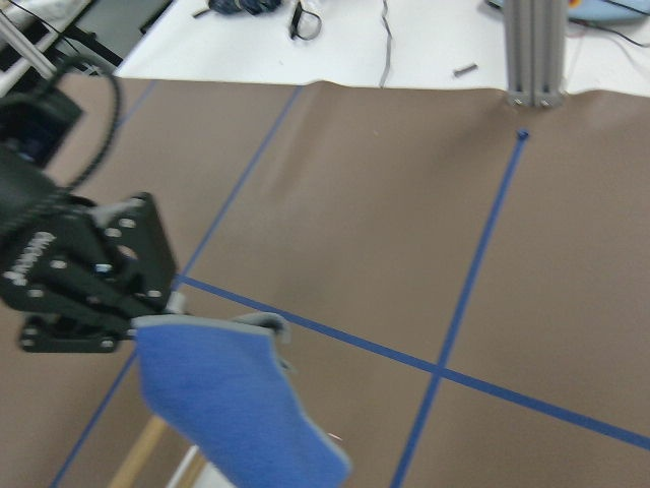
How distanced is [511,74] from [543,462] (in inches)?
17.67

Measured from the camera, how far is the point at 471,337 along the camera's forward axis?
1.646ft

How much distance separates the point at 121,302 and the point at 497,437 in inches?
14.34

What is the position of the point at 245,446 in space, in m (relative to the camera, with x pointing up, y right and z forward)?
(-0.103, -0.041, 0.237)

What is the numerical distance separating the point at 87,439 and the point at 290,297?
0.33 meters

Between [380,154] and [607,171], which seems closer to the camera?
[607,171]

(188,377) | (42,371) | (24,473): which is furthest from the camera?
(42,371)

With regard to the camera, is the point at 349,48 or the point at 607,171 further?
the point at 349,48

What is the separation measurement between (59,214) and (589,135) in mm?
580

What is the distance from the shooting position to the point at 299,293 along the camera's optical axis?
614 mm

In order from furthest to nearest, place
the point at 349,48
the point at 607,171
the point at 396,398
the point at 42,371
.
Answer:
the point at 349,48
the point at 42,371
the point at 607,171
the point at 396,398

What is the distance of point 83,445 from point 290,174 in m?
0.47

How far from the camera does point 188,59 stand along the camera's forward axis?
1.28 metres

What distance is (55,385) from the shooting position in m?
0.69

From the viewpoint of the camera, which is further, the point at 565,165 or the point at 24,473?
the point at 24,473

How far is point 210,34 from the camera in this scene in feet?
4.30

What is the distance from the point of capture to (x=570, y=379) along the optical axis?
44.5 cm

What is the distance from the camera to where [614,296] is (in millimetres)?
469

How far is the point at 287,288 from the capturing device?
624mm

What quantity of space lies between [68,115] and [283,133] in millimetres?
544

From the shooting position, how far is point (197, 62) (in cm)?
125.6

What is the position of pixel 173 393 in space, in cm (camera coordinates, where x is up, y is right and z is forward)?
(-7.5, -7.6, 23.2)

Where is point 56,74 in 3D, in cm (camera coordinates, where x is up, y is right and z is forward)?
(9.7, -15.5, 27.0)
